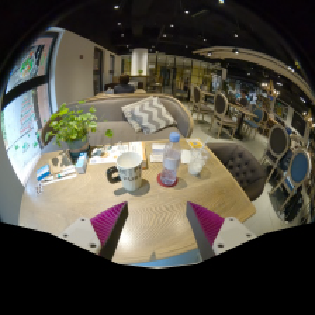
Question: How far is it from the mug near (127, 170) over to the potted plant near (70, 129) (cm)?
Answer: Approximately 36.5 cm.

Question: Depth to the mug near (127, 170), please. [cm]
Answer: Depth: 37.8 cm.

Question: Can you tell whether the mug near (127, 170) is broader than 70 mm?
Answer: yes

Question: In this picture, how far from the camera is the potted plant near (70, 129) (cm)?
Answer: Somewhere near 45.9 cm.

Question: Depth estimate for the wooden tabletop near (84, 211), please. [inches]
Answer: Its depth is about 13.9 in.

